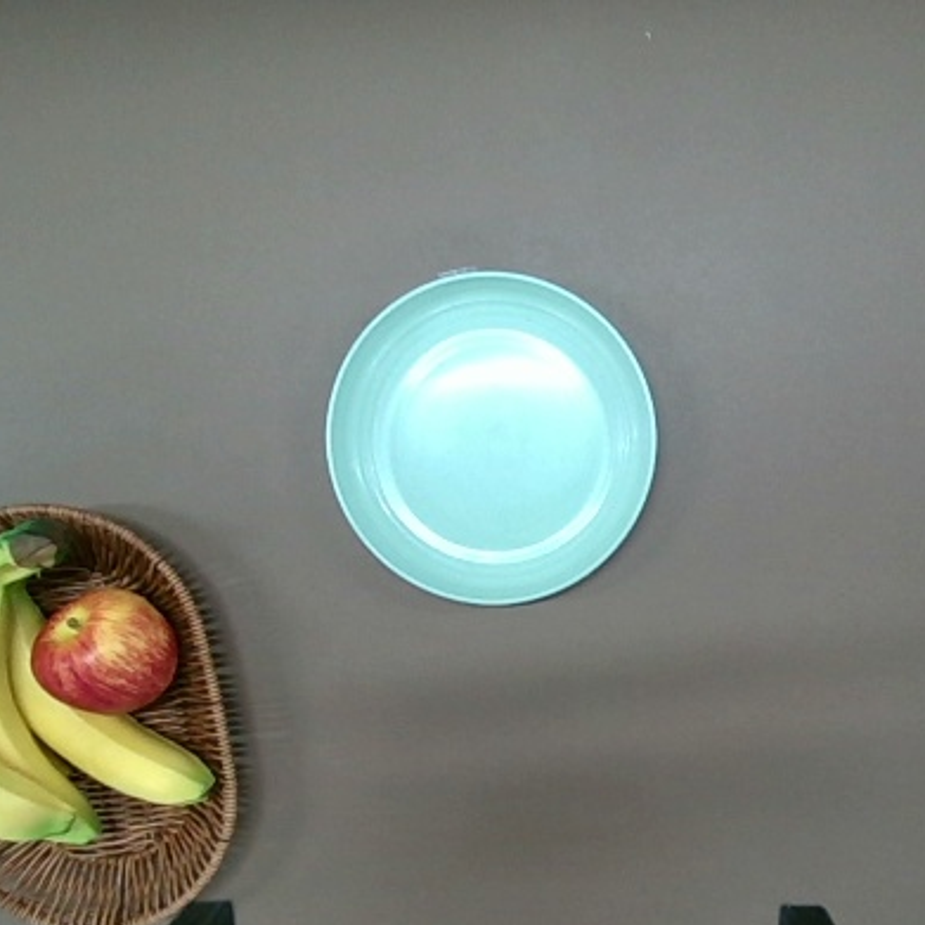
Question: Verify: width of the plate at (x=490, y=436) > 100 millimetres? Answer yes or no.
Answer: yes

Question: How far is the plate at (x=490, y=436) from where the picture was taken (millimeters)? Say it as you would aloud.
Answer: five hundred sixty-seven millimetres

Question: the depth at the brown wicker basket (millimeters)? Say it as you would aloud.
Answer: six hundred one millimetres

